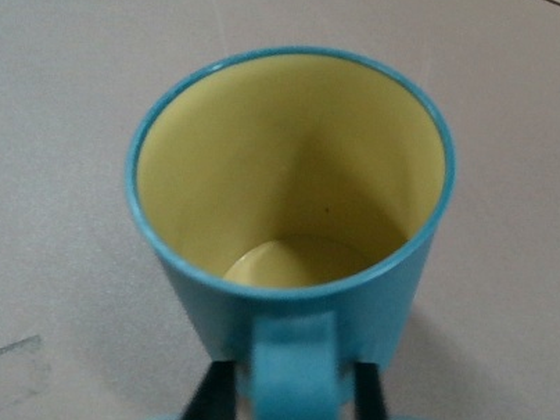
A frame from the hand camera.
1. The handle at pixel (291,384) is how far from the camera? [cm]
Approximately 10.7 cm.
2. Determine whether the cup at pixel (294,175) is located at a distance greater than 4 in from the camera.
Yes.
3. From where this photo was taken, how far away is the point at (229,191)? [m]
I'd say 0.184 m.
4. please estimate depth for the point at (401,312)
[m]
0.145 m or so.
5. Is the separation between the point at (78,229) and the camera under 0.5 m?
Yes.
